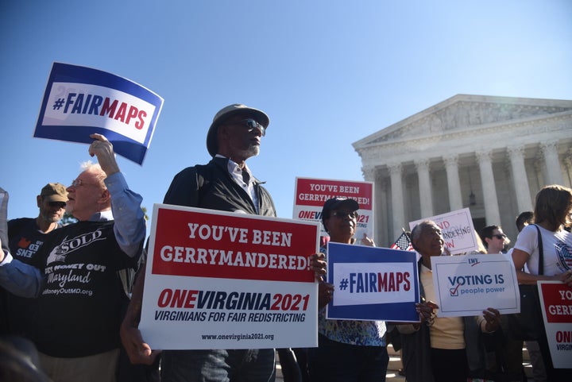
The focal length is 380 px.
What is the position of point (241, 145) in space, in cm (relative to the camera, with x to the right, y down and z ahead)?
(-34, -34, 285)

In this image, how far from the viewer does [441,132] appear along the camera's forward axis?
1347 inches

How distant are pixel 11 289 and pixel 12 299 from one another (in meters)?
0.42

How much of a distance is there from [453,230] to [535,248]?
398 cm

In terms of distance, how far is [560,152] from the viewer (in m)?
33.1

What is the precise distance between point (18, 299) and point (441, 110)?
1463 inches

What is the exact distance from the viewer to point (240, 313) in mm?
2152

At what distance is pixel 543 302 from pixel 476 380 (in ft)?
3.07

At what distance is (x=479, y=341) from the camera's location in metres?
3.49

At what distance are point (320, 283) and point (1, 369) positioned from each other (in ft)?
6.68

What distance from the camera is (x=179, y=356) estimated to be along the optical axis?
213 centimetres

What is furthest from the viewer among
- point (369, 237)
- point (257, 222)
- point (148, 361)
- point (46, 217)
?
point (369, 237)

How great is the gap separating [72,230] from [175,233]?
3.63 ft

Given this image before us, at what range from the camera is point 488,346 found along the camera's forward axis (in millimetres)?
3496

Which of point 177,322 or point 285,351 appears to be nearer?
point 177,322

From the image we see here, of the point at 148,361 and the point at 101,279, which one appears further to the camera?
the point at 101,279

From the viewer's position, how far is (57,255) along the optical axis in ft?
8.45

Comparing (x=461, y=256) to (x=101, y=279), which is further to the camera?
(x=461, y=256)

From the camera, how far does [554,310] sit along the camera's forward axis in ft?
11.2

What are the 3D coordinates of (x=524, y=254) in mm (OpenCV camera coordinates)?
(2390, 636, 3781)

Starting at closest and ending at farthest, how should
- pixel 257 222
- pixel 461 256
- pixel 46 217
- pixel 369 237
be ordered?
pixel 257 222 < pixel 461 256 < pixel 46 217 < pixel 369 237

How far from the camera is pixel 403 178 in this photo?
36.4 m

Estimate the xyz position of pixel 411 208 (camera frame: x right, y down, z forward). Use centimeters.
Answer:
(1215, 169, 3644)
